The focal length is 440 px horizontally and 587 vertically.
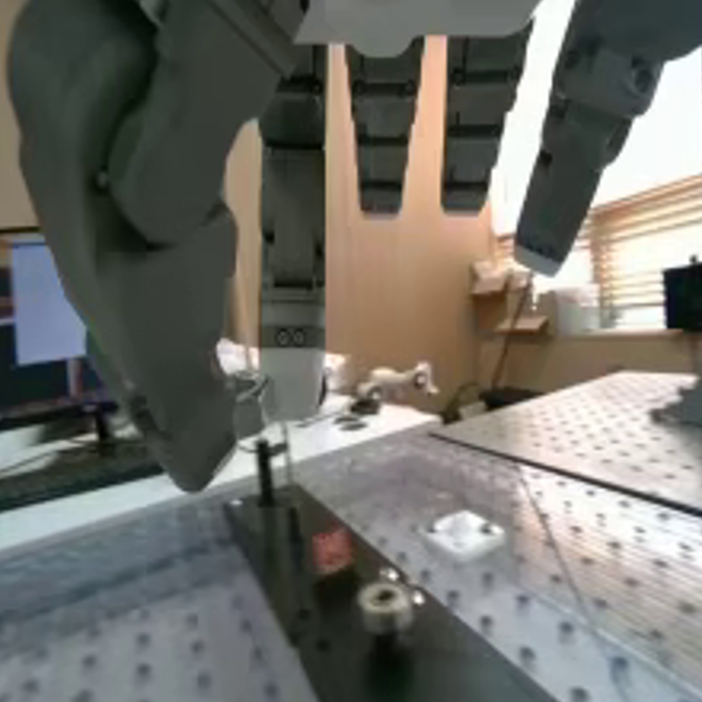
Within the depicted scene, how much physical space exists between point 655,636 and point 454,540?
0.11m

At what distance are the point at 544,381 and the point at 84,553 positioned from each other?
2.95 metres

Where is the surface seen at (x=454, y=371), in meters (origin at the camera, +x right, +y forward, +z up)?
(0.766, 3.225, -0.116)

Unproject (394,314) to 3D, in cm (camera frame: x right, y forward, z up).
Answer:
(29.3, 297.7, 18.8)

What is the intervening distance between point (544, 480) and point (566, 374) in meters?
2.69

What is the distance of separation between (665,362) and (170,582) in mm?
2691

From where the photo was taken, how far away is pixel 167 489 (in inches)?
27.38

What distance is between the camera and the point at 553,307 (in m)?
2.80

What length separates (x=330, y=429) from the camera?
91.0 centimetres

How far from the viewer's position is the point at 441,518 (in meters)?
0.31

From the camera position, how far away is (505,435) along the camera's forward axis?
0.47 m

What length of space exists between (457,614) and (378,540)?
0.09m

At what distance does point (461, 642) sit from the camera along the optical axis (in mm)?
184

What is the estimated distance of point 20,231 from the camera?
916 millimetres

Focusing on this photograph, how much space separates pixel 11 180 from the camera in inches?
87.05

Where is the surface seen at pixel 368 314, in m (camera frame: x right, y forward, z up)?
(0.116, 2.883, 0.182)

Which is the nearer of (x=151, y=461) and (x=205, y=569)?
(x=205, y=569)

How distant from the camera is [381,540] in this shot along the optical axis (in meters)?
0.29

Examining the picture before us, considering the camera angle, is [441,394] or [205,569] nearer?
[205,569]

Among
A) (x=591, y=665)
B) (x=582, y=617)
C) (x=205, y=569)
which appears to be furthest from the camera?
(x=205, y=569)

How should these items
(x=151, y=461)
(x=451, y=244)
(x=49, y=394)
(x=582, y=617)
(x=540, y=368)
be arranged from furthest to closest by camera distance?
(x=451, y=244) > (x=540, y=368) > (x=49, y=394) > (x=151, y=461) > (x=582, y=617)

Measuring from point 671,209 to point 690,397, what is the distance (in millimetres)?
2498

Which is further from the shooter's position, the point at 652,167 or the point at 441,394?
the point at 441,394
